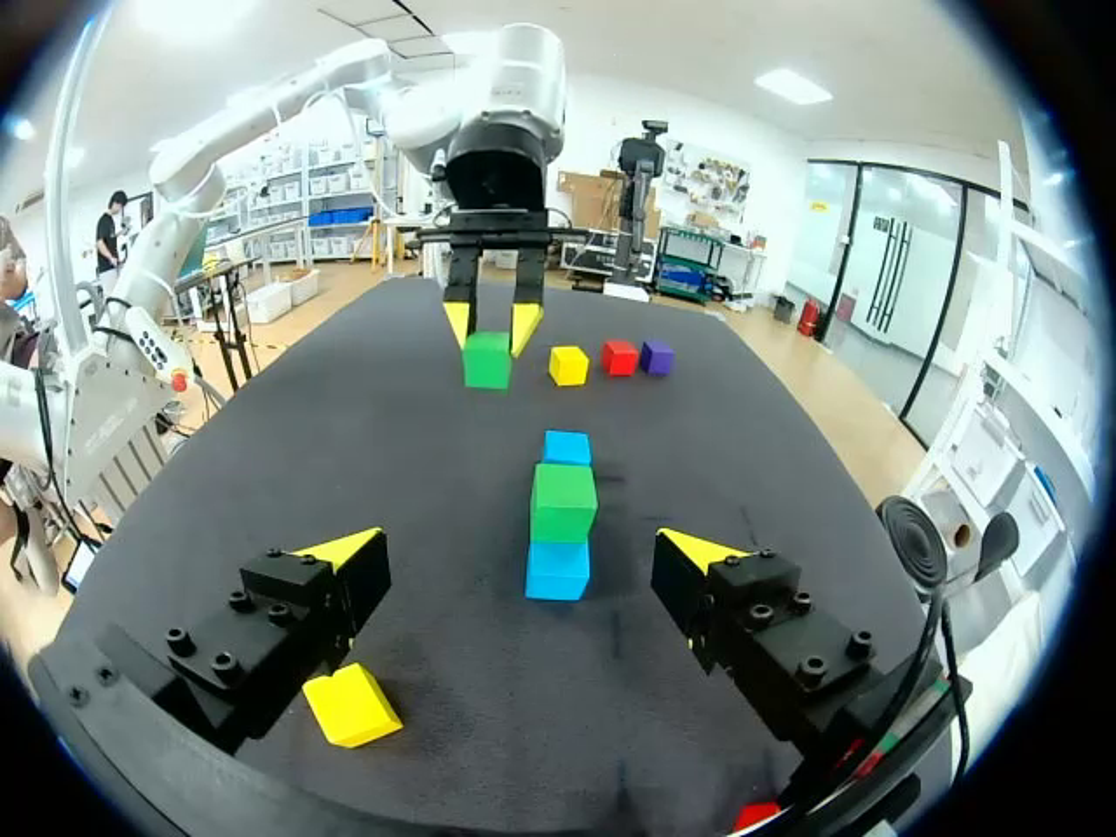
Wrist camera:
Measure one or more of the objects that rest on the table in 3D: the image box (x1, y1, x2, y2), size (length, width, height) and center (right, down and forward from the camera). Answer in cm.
1. blue cube: [525, 542, 589, 602]; [3.0, 2.0, 2.8]; [-0.1, 8.4, 18.6] cm

